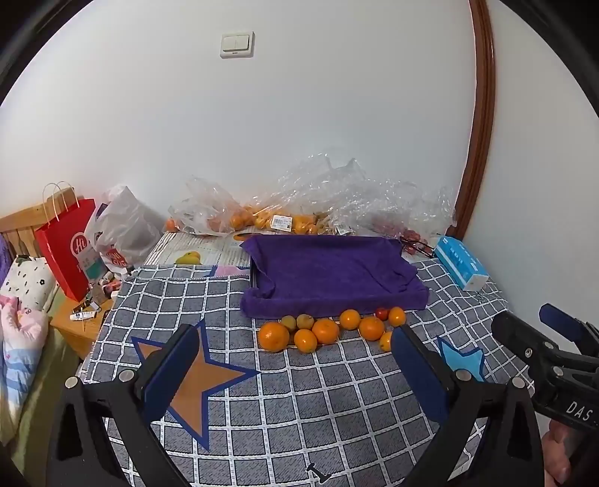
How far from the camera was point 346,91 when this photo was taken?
488 mm

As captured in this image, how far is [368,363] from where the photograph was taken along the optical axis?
30.2 cm

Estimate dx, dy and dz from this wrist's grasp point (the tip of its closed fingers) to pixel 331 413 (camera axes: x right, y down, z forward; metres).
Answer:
(0.043, 0.152, 0.103)

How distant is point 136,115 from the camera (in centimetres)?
44.9

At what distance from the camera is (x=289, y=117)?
1.722ft

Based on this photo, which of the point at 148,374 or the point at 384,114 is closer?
the point at 148,374

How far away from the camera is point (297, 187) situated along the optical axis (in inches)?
22.69

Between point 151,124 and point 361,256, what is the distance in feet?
2.235

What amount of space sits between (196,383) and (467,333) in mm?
464

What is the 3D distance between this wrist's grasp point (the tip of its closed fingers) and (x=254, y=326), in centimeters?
23.4

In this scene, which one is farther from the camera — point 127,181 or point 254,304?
point 127,181

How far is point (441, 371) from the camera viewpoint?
6.6 cm

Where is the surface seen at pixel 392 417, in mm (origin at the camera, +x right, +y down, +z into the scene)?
(124, 203, 226)

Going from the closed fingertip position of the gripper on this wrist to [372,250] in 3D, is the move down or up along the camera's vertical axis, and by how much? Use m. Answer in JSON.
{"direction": "up", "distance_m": 0.057}

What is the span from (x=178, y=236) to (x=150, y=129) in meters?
0.338

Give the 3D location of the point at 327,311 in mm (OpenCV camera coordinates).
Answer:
(50, 83, 363)

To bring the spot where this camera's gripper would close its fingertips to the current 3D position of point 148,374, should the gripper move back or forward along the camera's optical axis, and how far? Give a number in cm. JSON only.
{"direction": "back", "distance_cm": 6.8}

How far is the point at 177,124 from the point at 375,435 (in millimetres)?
779

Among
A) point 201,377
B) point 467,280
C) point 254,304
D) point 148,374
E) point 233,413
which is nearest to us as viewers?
point 148,374

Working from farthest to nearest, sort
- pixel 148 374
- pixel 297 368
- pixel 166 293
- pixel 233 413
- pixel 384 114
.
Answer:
1. pixel 384 114
2. pixel 166 293
3. pixel 297 368
4. pixel 233 413
5. pixel 148 374

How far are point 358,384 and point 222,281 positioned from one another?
11.63 inches

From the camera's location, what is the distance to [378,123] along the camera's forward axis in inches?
21.32

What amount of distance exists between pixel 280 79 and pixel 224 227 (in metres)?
0.418

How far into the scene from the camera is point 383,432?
8.27 inches

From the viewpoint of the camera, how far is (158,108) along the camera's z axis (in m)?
0.454

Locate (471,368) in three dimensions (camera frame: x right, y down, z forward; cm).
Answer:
(29.9, 18.5, 27.5)

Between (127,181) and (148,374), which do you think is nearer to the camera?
(148,374)
